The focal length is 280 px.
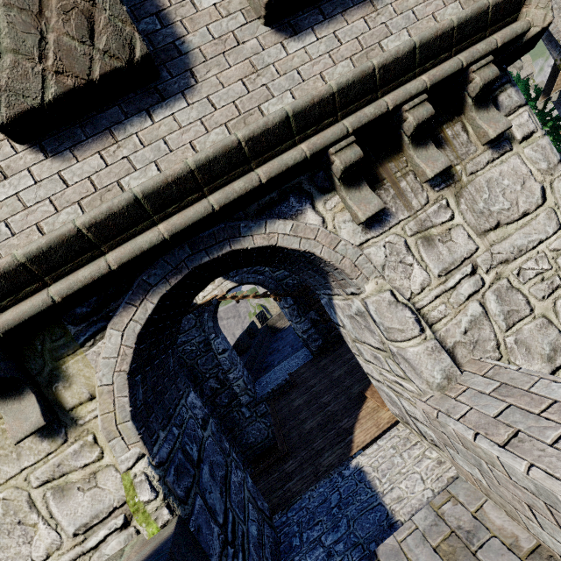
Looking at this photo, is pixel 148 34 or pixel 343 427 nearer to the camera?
pixel 148 34

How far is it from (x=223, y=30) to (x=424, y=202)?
2.82 metres

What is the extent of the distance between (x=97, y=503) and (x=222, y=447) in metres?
2.11

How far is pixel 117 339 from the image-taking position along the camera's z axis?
2795 mm

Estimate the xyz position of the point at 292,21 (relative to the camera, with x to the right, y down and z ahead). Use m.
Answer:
(0.12, -2.59, 2.81)

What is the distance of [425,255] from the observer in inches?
133

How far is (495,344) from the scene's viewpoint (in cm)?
343

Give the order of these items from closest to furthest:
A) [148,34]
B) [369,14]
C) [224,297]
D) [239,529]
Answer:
[148,34] < [369,14] < [239,529] < [224,297]

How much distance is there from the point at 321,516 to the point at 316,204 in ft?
15.7

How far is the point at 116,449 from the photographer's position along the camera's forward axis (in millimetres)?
2748

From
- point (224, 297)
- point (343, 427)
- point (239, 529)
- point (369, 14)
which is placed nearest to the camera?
point (369, 14)

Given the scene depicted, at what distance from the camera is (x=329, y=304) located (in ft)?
15.9

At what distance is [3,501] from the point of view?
2648 millimetres

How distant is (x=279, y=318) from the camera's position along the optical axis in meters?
21.8

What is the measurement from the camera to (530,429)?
7.23 ft

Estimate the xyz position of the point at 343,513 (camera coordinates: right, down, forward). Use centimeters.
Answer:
(95, 354, 427)

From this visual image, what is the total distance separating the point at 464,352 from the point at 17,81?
4.97m

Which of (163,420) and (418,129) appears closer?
(418,129)

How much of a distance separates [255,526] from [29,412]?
11.0ft

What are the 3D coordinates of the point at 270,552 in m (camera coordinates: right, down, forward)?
(-0.14, 3.83, 3.95)

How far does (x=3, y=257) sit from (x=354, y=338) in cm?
438

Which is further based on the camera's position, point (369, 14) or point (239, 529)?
point (239, 529)

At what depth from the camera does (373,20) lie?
2930mm
